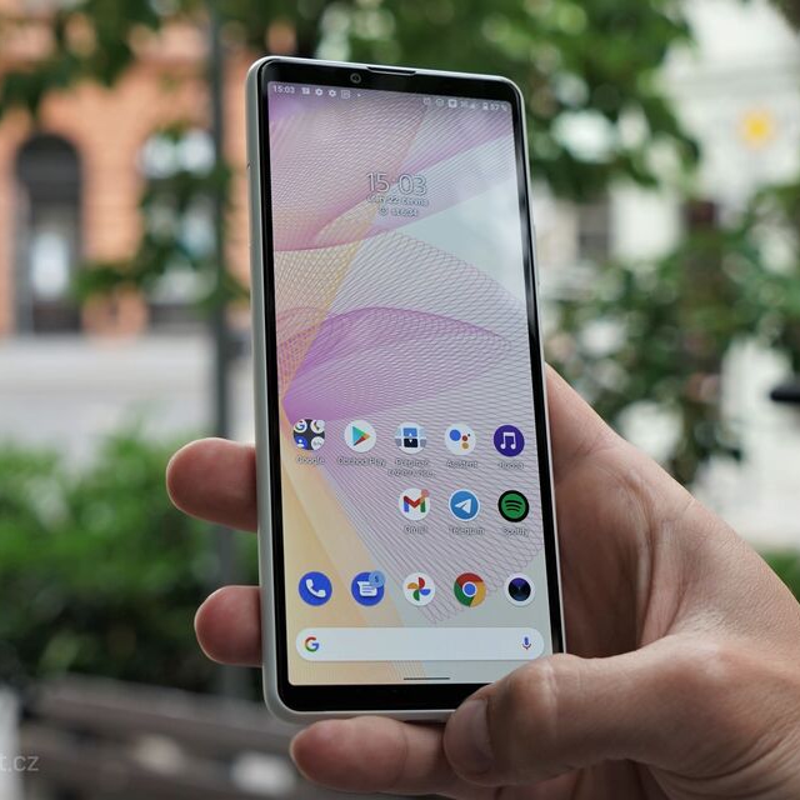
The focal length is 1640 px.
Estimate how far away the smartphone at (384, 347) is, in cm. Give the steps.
Edges: (397, 66), (413, 719)
True size parallel to the image plane: about 14.8 cm
Apparent size = sqrt((413 - 397)^2 + (719 - 66)^2) = 653 px
Distance = focal length * true size / apparent size = 1640 * 14.8 / 653 = 37.2 cm
